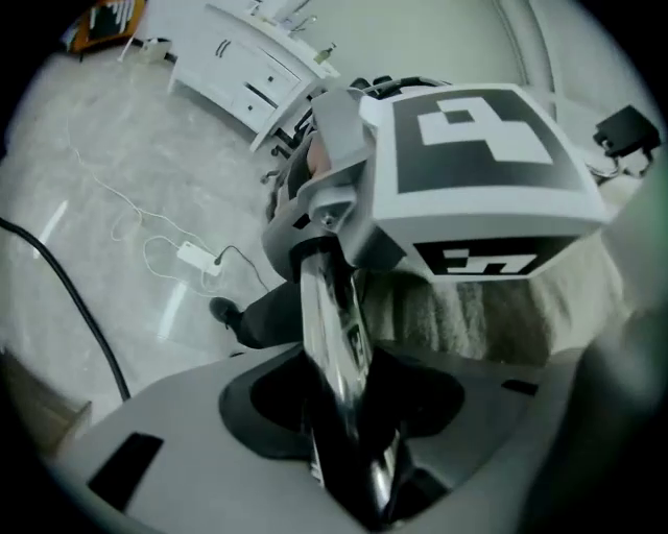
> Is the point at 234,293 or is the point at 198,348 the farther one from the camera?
the point at 234,293
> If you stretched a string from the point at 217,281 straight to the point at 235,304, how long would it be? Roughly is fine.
about 144 mm
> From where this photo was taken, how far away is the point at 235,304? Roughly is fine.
about 700 mm
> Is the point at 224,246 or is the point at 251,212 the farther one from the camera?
the point at 251,212
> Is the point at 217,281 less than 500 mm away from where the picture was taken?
no
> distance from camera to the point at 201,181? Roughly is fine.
about 671 mm
